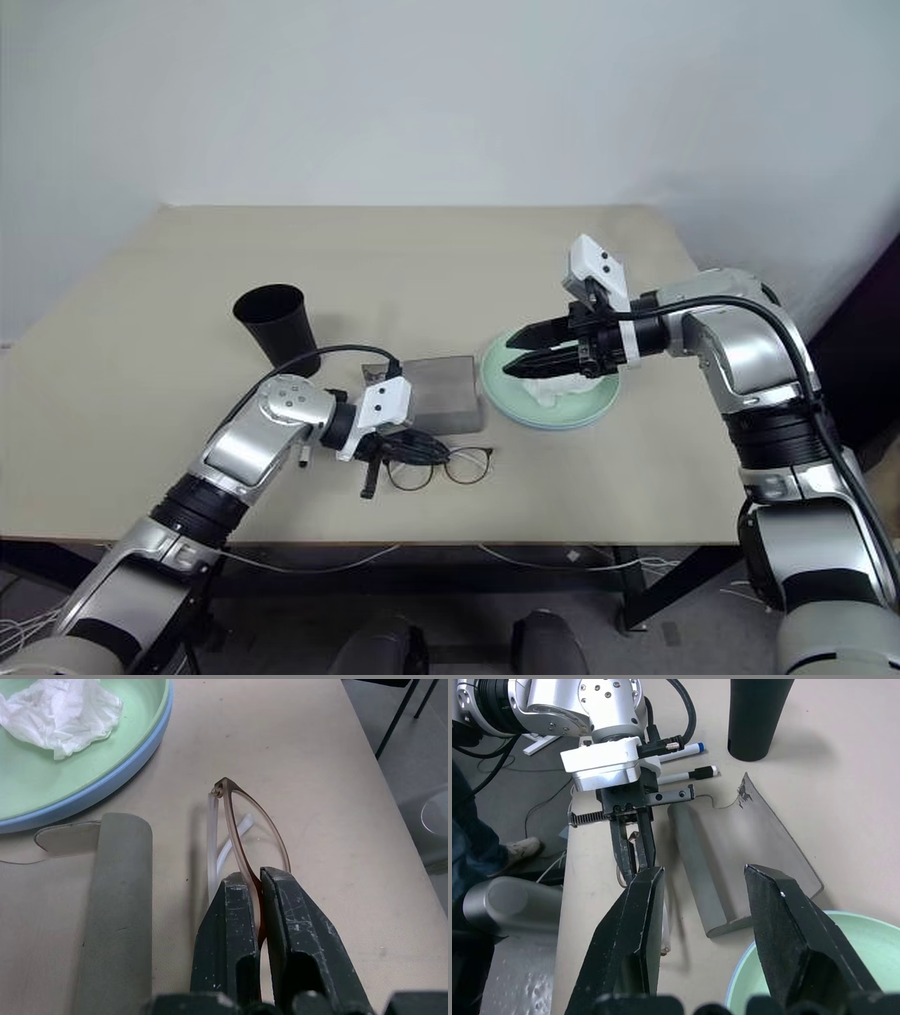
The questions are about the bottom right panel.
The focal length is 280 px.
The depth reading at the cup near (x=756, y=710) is thirty centimetres.
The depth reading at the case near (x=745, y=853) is twenty-nine centimetres.
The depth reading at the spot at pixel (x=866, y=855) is twenty-eight centimetres.
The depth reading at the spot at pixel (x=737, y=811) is thirty-two centimetres.
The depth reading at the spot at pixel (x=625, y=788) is twenty-two centimetres.
